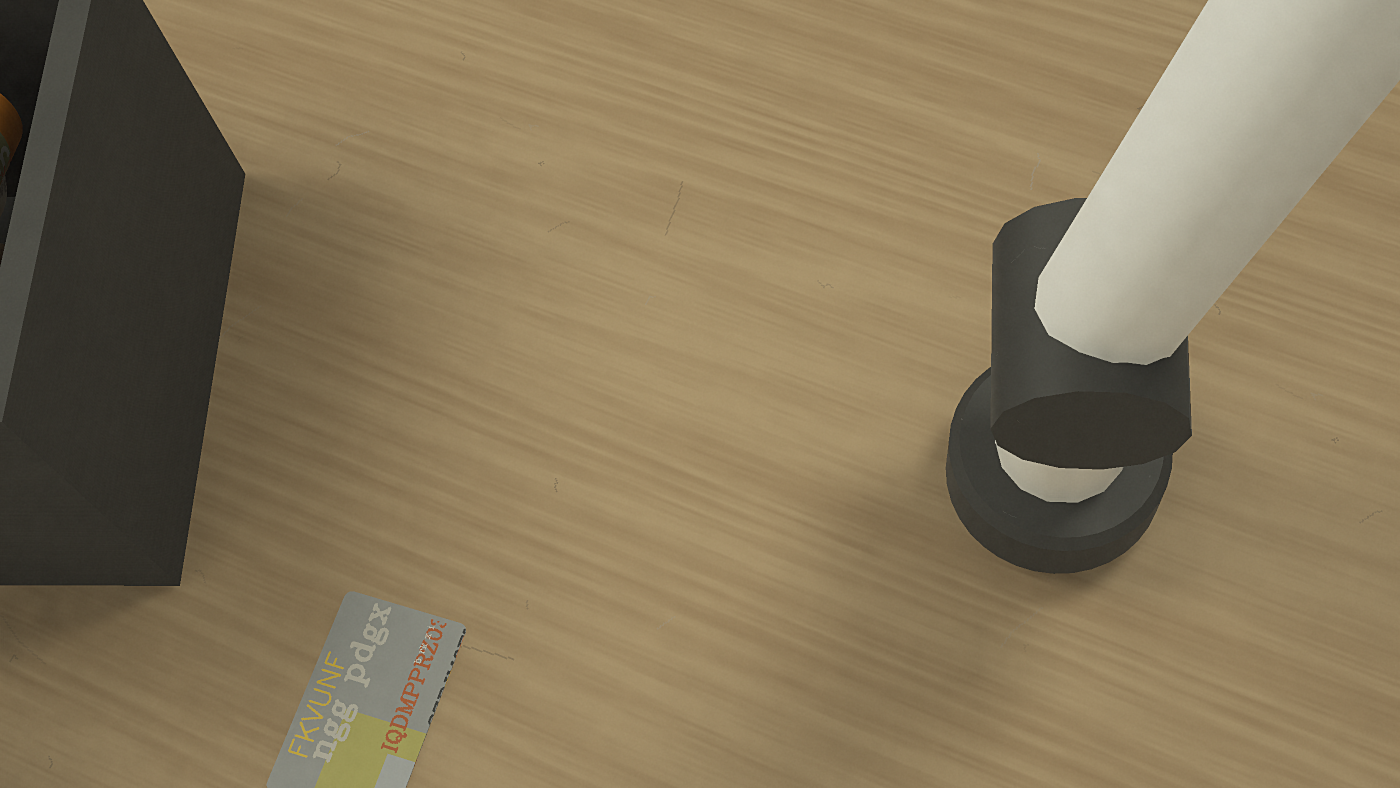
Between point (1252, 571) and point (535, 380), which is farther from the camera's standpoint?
point (535, 380)

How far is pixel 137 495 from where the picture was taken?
697 millimetres

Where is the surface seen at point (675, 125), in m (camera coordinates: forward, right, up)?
(0.815, -0.011, 0.123)

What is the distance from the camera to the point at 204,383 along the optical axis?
2.524 feet

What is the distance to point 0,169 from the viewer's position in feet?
2.216

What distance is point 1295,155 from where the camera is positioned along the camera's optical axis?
0.457 meters

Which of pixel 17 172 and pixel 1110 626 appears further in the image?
pixel 17 172

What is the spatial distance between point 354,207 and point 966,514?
313 mm

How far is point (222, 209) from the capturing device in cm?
79.3

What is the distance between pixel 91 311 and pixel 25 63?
0.136 metres

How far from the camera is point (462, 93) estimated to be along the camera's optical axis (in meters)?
0.832

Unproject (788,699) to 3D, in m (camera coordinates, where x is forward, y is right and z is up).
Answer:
(0.699, 0.035, -0.120)

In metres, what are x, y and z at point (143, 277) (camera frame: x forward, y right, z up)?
(0.704, -0.220, 0.046)

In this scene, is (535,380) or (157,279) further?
(535,380)

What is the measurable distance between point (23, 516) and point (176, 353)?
0.101 m

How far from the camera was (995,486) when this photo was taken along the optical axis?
27.25 inches

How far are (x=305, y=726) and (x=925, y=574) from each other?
0.839 feet

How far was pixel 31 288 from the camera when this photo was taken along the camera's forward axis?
60.8 centimetres

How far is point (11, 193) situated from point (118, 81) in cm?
17.2

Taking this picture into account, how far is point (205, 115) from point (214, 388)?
4.68 inches

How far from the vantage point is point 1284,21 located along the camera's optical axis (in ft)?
1.374
